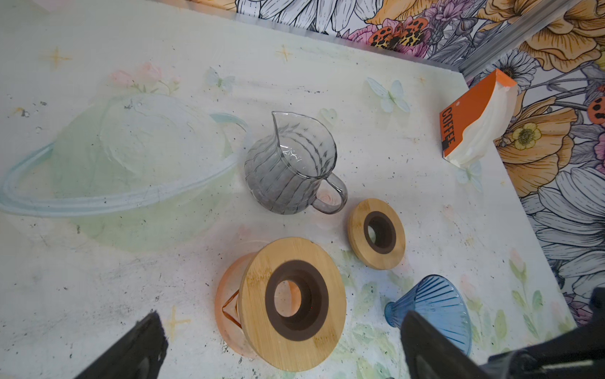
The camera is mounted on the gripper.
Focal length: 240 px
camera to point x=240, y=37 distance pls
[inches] Point x=240, y=37 sits about 16.3 in away.
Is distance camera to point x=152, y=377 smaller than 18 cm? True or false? true
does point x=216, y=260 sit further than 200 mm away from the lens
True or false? true
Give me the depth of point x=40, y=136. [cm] The camera is 24.2 cm from point x=40, y=136.
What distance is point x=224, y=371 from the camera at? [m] The depth is 0.253 m.
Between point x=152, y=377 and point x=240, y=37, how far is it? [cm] Roughly 45.6 cm.
